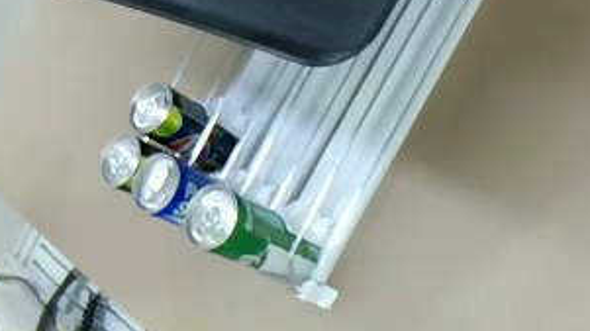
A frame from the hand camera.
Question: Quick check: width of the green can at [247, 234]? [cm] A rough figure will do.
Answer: 5 centimetres

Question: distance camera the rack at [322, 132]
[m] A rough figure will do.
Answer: 0.67 metres

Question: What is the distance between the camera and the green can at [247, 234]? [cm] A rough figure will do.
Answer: 54 centimetres

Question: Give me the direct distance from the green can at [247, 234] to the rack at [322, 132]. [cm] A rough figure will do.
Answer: 18 centimetres

